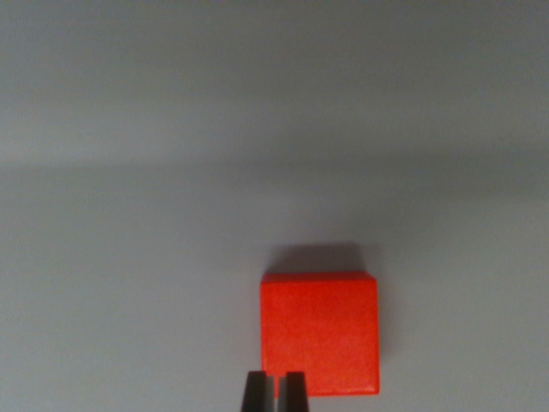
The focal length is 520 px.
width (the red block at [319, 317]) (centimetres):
4
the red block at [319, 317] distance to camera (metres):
0.20
